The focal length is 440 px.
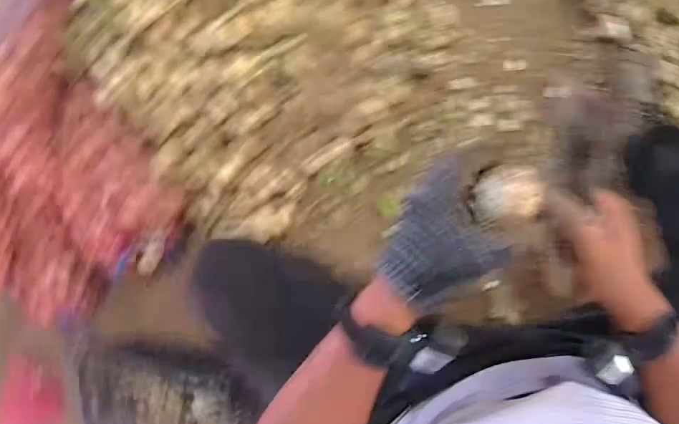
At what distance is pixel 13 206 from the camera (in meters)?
0.817

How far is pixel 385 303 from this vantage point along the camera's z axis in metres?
0.330

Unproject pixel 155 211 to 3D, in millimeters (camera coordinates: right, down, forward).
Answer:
(-365, -3, 822)

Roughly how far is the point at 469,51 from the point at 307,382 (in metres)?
0.698

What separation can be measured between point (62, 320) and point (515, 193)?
1.085 meters

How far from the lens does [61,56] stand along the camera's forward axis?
2.343 ft

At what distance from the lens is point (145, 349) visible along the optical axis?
88.3 cm

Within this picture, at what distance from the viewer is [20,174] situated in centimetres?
78.7

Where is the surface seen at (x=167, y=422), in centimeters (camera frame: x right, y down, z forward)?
(-38.3, 47.2, 85.1)

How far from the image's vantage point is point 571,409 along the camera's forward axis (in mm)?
280

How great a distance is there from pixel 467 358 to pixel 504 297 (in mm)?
343

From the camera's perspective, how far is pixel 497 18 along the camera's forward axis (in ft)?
2.530

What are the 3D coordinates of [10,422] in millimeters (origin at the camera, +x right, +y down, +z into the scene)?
(-1094, 697, 1033)

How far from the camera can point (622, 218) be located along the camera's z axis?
0.312 metres

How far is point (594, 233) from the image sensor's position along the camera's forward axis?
0.318 m
